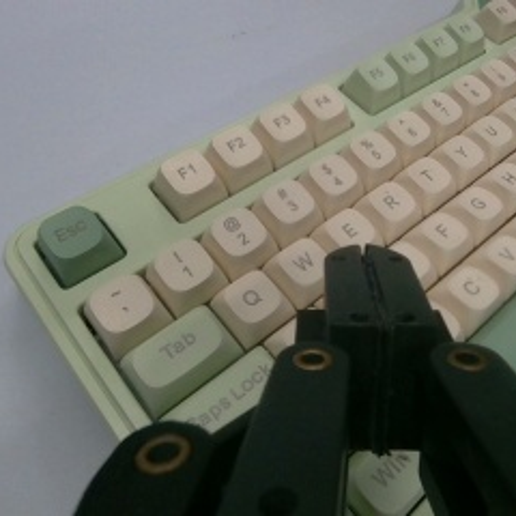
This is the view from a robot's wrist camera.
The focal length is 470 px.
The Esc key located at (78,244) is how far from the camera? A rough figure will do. It's about 13 centimeters away.
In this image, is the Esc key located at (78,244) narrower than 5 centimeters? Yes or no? yes
